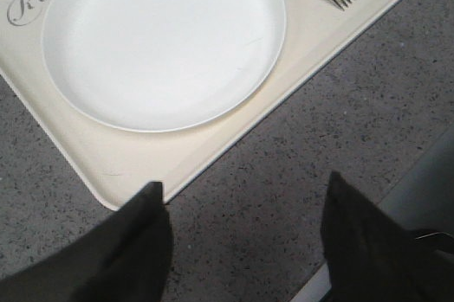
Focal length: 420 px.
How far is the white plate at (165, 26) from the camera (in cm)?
31.2
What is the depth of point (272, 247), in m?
0.269
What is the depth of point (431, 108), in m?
0.304
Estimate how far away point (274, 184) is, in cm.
28.6
